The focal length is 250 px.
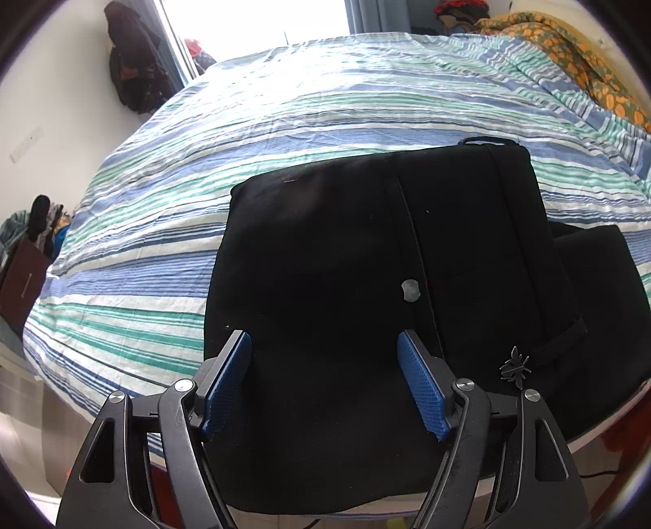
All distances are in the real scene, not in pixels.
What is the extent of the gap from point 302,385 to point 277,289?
5.2 centimetres

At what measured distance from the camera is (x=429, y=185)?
13.0cm

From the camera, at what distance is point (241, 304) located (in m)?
0.13

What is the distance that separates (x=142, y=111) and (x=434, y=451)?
275.1 centimetres

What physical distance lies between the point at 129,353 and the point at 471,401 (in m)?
0.23

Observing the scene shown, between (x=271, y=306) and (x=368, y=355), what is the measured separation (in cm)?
5.6

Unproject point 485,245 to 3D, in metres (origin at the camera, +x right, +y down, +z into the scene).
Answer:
(0.089, -0.013, 0.116)

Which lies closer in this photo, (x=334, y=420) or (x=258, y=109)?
(x=334, y=420)

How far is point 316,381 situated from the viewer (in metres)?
0.11

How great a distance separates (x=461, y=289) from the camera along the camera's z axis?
0.374 ft

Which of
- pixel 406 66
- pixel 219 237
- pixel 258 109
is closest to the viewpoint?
pixel 219 237

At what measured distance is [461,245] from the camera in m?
0.12

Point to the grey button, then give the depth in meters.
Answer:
(410, 290), 0.120 meters

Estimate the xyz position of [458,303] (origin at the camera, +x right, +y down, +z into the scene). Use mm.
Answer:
(68, 17, 112)

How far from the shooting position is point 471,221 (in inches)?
4.74

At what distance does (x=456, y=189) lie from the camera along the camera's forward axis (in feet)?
0.41

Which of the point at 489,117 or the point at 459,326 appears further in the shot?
the point at 489,117

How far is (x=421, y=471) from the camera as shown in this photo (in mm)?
77
